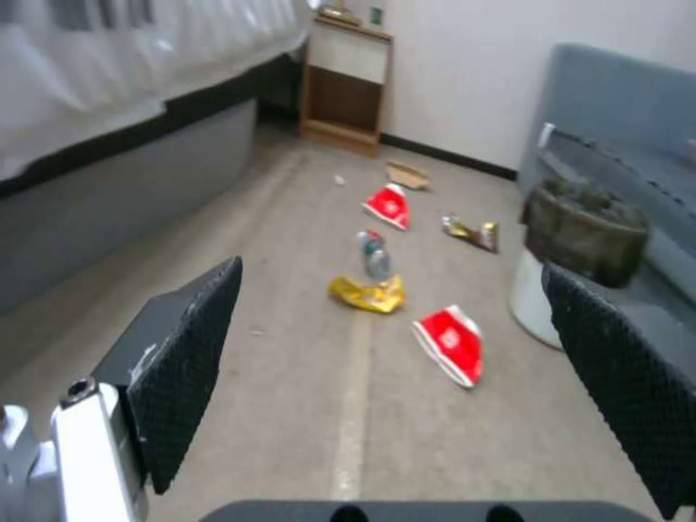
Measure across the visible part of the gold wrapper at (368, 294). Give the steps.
Actual size ≈ 16.2 cm
Opposite edges: (334, 295), (403, 294)
Size in pixels = √((403 − 334)² + (295 − 294)²) = 69 px
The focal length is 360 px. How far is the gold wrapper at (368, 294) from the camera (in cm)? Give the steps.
Depth = focal length × actual size ÷ size in pixels = 360 × 16.2 ÷ 69 = 84.5 cm
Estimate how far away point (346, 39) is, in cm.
157.4
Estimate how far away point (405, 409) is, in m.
0.615
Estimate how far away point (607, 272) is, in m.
0.746
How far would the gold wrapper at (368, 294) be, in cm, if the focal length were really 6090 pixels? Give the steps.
Depth = focal length × actual size ÷ size in pixels = 6090 × 16.2 ÷ 69 = 1429.8 cm
